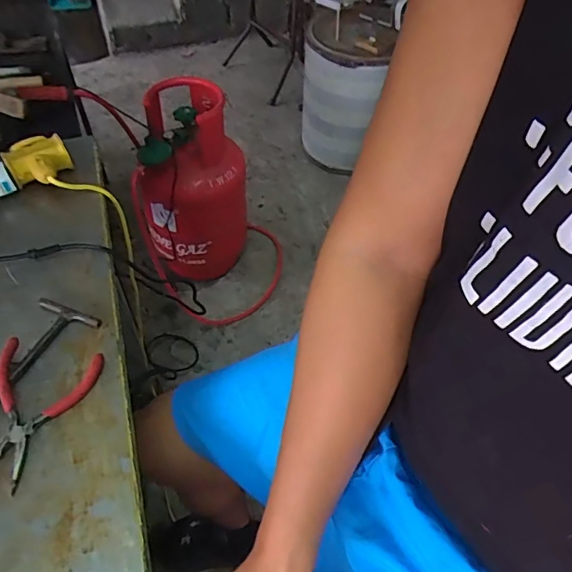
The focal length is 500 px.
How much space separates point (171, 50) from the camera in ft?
8.218

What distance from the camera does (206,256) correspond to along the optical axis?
4.792ft

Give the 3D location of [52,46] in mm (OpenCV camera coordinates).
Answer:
(-590, -604, 1259)

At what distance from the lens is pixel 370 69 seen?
1.662 metres

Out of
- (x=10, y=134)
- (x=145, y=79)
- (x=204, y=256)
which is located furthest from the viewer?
(x=145, y=79)

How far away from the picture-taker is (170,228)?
1.367m

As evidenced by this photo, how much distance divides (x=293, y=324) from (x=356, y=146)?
2.455 feet

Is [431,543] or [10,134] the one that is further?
[10,134]

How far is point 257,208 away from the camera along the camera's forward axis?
181.2cm

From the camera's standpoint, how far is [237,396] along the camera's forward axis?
21.14 inches

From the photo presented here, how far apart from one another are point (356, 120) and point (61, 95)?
1.006 m

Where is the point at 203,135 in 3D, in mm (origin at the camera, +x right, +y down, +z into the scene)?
(-209, -382, 1262)

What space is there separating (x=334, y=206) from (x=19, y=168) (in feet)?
4.302

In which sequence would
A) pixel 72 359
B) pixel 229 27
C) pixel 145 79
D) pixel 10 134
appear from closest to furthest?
1. pixel 72 359
2. pixel 10 134
3. pixel 145 79
4. pixel 229 27

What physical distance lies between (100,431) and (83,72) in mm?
2213

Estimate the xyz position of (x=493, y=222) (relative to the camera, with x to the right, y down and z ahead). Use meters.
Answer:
(0.116, -0.036, 0.279)

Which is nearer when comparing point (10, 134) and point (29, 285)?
point (29, 285)

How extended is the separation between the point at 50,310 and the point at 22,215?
20.4 cm

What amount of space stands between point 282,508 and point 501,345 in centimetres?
19.3

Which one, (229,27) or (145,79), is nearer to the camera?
(145,79)

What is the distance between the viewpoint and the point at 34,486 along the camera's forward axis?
1.503 ft

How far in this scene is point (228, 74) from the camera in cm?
249.3

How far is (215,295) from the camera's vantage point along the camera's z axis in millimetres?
1508
